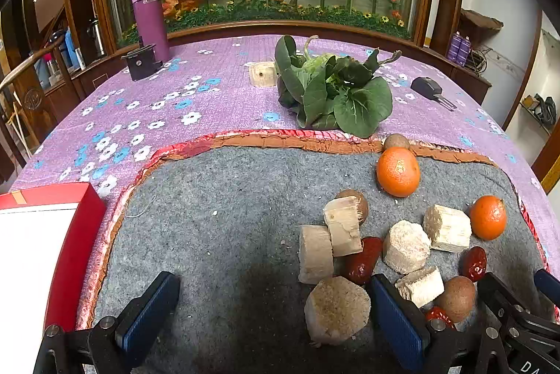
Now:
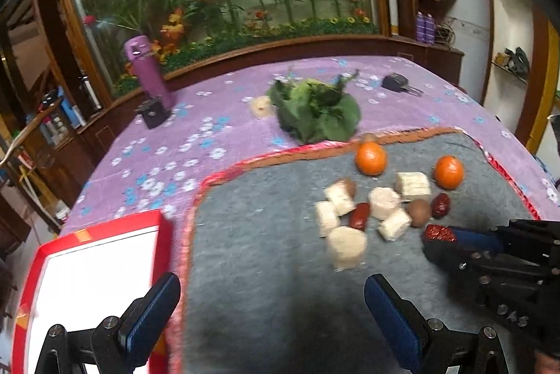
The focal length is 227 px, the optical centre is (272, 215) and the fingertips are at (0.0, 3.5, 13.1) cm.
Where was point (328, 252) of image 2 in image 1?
[304, 315]
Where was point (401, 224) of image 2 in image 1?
[436, 295]
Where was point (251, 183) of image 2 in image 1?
[215, 167]
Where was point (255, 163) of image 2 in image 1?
[229, 139]
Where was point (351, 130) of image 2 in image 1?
[374, 125]
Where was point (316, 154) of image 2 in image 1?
[320, 145]
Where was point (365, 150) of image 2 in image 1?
[393, 157]
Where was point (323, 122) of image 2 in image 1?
[339, 106]
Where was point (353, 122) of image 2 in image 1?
[379, 114]
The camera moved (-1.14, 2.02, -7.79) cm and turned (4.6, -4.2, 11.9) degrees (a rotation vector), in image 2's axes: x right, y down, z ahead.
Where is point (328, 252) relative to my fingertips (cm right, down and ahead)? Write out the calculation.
Match in image 1: (304, 315)
Lens distortion: small
Corrected for the turn = (304, 315) rotated by (-4.6, 4.2, -11.9) degrees = (346, 328)
Parallax in y = 328 - 252 = 76 px
Pixels from centre = 328 - 215 = 113 px
Depth = (focal length * move down - pixels from centre * move ahead) / parallax = (227 * 2.02 - 113 * (-7.79)) / 76 = (458.54 - (-880.27)) / 76 = 1338.81 / 76 = 17.6 cm
Right of the camera ≈ 4.5 cm
Down from the camera ≈ 3.0 cm
From the fingertips = (right, down, depth) - fingertips = (4.5, 3.0, 17.6) - (0.0, 3.5, 13.1) = (4.5, -0.5, 4.5) cm
Between the fingers? no
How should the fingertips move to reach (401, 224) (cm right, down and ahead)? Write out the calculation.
Match in image 1: (436, 295)
Lens distortion: too large to triangulate
Estimated depth ≈ 15.5 cm
Right of the camera ≈ 10.0 cm
Down from the camera ≈ 0.7 cm
From the fingertips = (right, down, depth) - fingertips = (10.0, 0.7, 15.5) - (0.0, 3.5, 13.1) = (10.0, -2.8, 2.4) cm
Between the fingers? no
